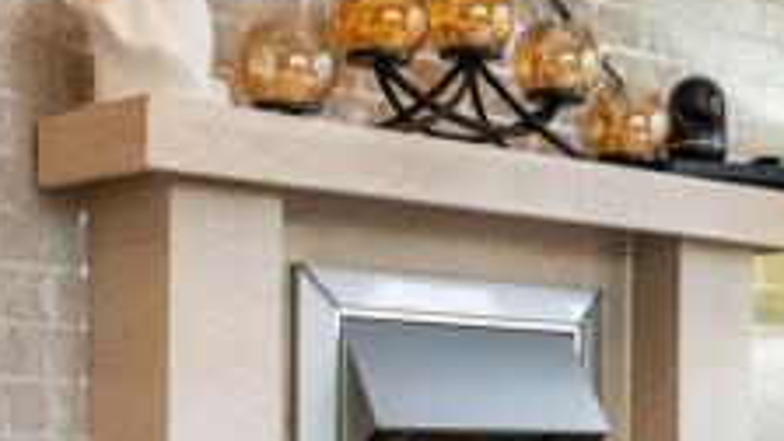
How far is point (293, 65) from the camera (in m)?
2.19
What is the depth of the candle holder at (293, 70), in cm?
224.4
